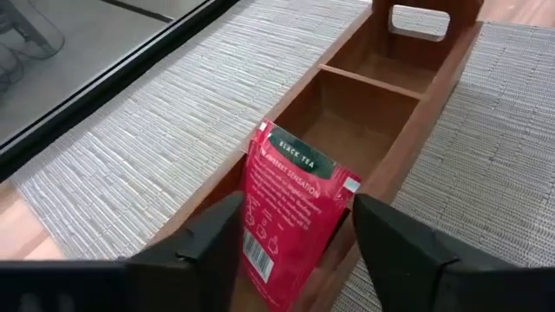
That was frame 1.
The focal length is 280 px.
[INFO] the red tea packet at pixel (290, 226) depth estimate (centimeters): 11.7
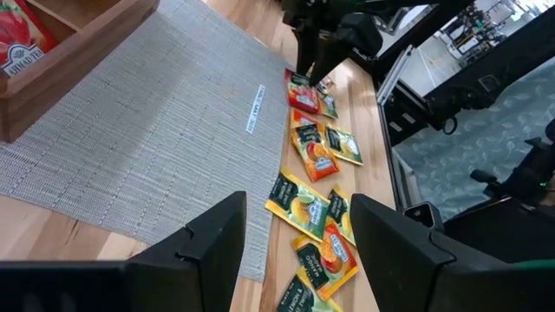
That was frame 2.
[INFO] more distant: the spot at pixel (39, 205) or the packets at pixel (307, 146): packets at pixel (307, 146)
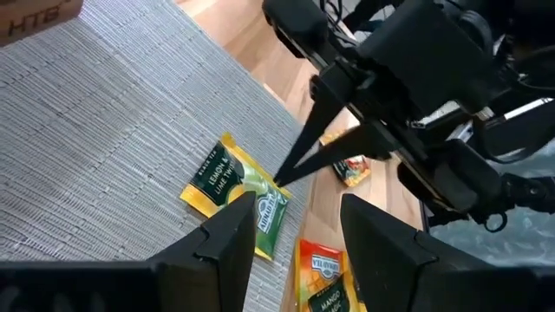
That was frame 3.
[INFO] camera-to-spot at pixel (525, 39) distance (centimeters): 15.2
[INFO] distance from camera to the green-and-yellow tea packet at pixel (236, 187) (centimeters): 19.9
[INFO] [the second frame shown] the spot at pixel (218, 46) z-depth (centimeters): 39.4
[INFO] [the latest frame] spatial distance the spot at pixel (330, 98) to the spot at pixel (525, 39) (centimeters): 10.8
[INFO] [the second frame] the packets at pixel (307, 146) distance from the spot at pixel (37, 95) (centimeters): 28.1
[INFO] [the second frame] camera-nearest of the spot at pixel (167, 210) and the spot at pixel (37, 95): spot at pixel (37, 95)
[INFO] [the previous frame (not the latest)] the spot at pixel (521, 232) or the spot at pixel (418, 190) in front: spot at pixel (521, 232)
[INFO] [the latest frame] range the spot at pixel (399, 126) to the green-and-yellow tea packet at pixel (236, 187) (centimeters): 11.6
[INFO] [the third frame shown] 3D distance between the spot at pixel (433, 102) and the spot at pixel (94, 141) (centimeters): 17.3
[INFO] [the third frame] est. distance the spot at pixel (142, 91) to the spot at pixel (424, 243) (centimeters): 18.4
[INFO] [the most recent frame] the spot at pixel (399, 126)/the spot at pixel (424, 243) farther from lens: spot at pixel (399, 126)
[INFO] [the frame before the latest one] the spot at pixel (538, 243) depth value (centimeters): 169.8
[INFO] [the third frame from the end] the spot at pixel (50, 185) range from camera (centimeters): 23.5
